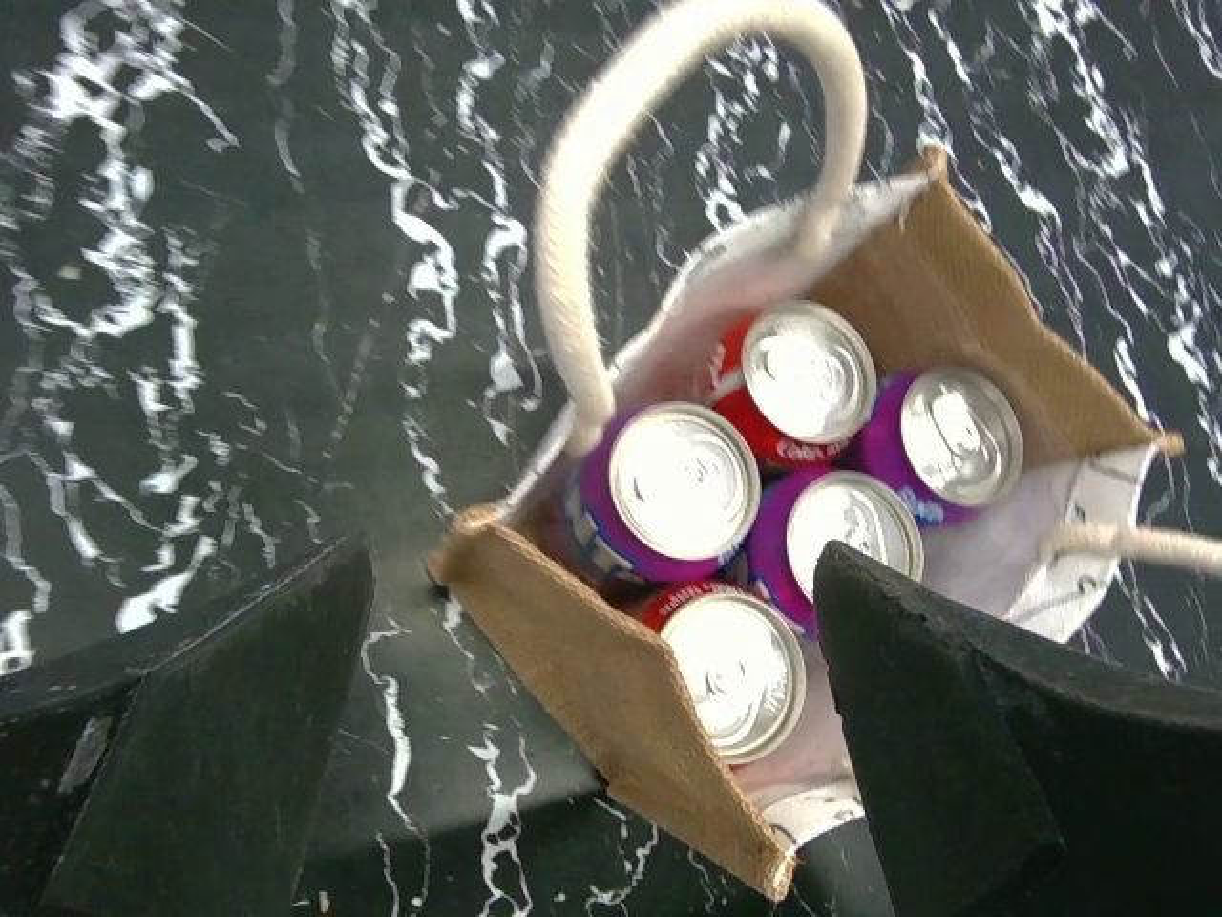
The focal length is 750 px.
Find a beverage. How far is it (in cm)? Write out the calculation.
Pixel: (791, 381)
Endpoints: (743, 320), (847, 444)
Size in the image = √((847 − 743)² + (444 − 320)²) = 162 px
Physical size ≈ 6.0 cm
Depth = focal length × physical size ÷ size in the image = 750 × 6.0 ÷ 162 = 27.8 cm
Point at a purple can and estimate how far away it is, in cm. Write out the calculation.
Pixel: (940, 440)
Endpoints: (881, 391), (1005, 493)
Size in the image = √((1005 − 881)² + (493 − 391)²) = 161 px
Physical size ≈ 6.0 cm
Depth = focal length × physical size ÷ size in the image = 750 × 6.0 ÷ 161 = 28.0 cm
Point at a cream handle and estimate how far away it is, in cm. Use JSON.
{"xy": [690, 29], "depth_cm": 13.6}
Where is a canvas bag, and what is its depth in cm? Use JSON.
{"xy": [892, 253], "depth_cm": 28.9}
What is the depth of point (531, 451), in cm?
36.4
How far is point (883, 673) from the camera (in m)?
0.113
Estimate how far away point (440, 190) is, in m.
0.384
